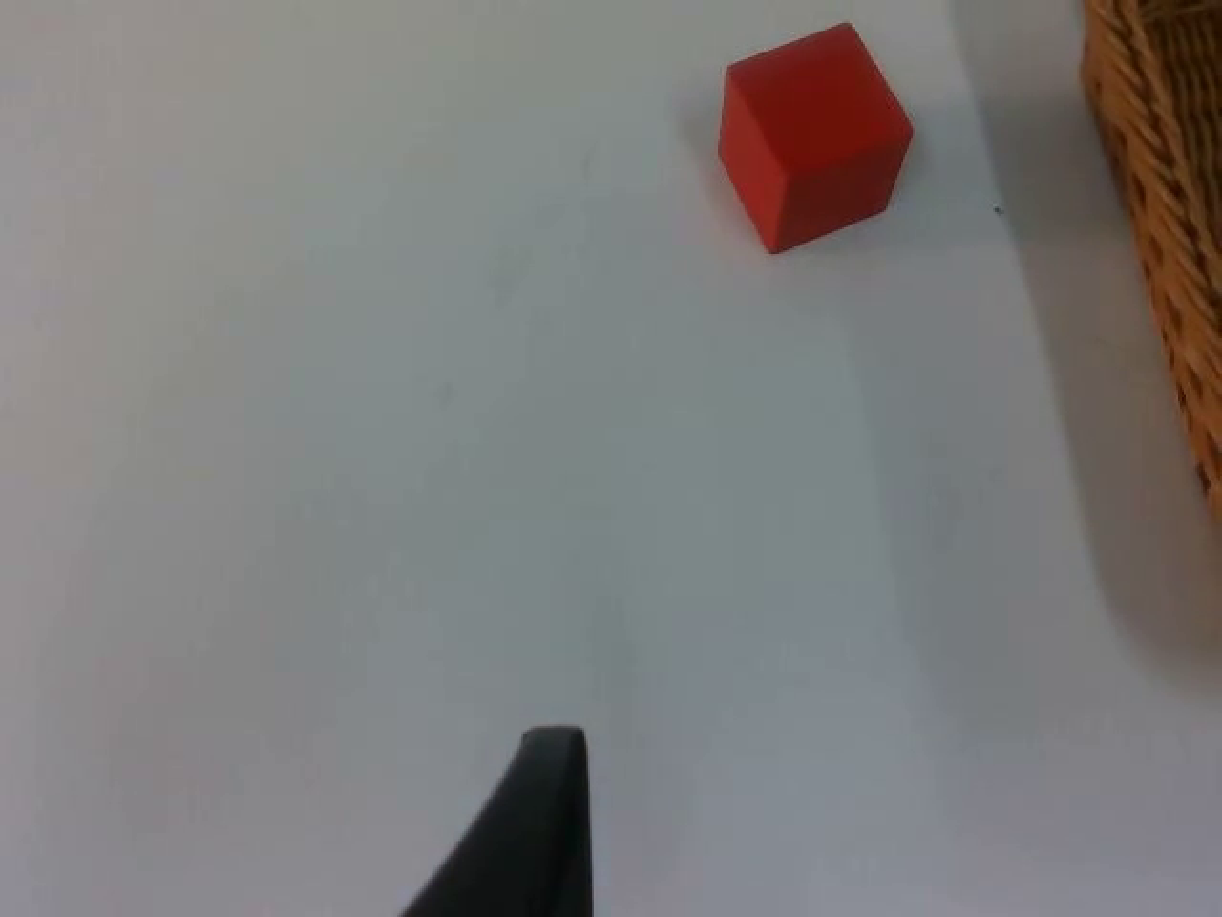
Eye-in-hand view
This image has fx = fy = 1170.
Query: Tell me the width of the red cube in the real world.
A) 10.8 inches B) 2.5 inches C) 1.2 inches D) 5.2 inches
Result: B) 2.5 inches
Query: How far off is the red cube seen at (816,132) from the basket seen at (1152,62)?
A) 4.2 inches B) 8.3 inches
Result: A) 4.2 inches
